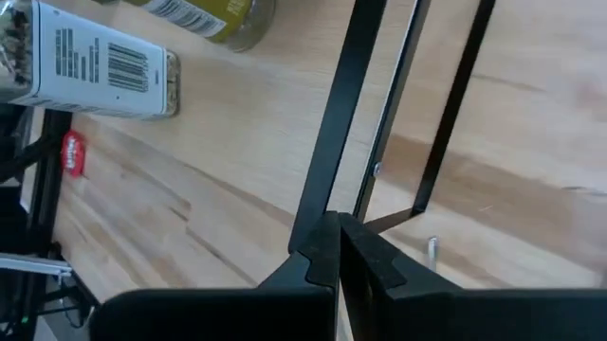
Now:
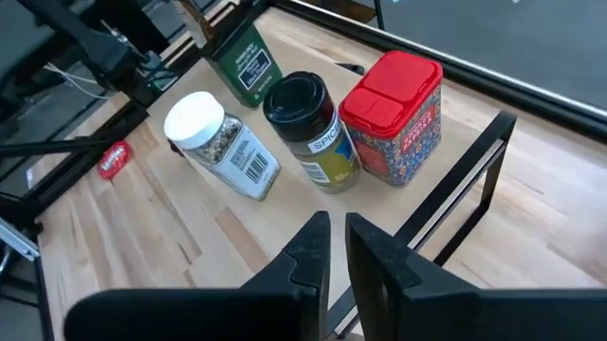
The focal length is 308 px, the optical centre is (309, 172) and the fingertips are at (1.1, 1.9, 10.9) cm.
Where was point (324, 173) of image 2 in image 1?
[202, 10]
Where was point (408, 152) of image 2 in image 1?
out of view
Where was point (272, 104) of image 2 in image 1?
out of view
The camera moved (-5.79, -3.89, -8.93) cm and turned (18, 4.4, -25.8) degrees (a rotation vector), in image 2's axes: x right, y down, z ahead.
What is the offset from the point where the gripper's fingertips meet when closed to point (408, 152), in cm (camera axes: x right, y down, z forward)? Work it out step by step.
Same point in image 1: out of view, so can't triangulate
Depth ≈ 22.2 cm
Right of the camera = (x - centre x) × depth / focal length = (408 - 309) × 22.2 / 308 = 7.1 cm
Down from the camera = (y - centre y) × depth / focal length = (152 - 172) × 22.2 / 308 = -1.4 cm
Offset = (right, down, depth) - fingertips = (7.1, -1.4, 22.2) - (1.1, 1.9, 10.9) = (6.0, -3.3, 11.3) cm
Between the fingers? no
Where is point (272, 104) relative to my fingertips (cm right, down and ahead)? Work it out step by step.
Same point in image 1: out of view, so can't triangulate
Depth ≈ 20.0 cm
Right of the camera = (x - centre x) × depth / focal length = (272 - 309) × 20.0 / 308 = -2.4 cm
Down from the camera = (y - centre y) × depth / focal length = (104 - 172) × 20.0 / 308 = -4.4 cm
Offset = (right, down, depth) - fingertips = (-2.4, -4.4, 20.0) - (1.1, 1.9, 10.9) = (-3.5, -6.3, 9.1) cm
Between the fingers? no
